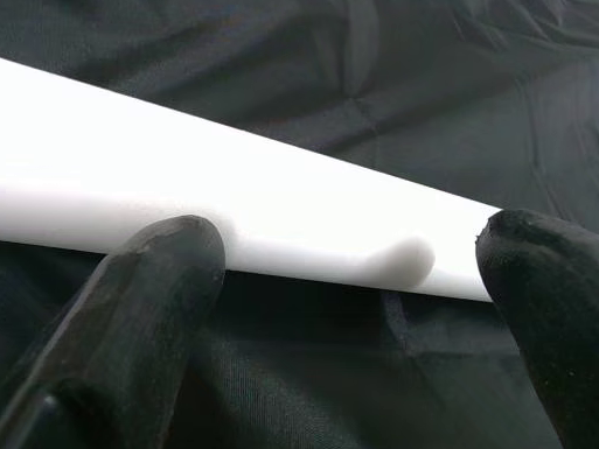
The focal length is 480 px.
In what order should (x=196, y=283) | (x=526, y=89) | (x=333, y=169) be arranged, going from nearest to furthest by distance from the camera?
1. (x=196, y=283)
2. (x=333, y=169)
3. (x=526, y=89)

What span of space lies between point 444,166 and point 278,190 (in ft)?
0.353

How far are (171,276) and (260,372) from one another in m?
0.058

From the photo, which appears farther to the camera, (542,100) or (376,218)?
(542,100)

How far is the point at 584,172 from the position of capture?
0.264 m

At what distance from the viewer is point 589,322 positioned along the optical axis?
65 mm

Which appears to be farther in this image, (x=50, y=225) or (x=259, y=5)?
(x=259, y=5)

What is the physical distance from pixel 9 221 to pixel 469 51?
9.45 inches

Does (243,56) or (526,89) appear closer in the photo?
(243,56)

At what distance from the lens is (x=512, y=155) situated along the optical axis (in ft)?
0.746

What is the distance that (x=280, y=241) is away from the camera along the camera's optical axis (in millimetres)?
115

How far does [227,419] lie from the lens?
0.113 meters

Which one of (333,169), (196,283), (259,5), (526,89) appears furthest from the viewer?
(526,89)

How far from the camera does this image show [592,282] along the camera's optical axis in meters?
0.066

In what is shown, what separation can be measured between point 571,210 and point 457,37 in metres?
0.111

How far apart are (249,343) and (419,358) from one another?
60 mm

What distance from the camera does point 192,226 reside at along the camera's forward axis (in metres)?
0.087

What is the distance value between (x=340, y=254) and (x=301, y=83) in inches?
3.17

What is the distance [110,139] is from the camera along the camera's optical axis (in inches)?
3.79

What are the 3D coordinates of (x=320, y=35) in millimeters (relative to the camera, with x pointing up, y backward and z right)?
(77, -189, 9)

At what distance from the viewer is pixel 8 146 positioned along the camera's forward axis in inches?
3.42

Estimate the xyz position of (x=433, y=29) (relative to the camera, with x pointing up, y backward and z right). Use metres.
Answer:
(0.104, -0.245, 0.071)

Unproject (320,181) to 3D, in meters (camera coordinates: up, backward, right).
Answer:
(0.011, -0.117, 0.005)
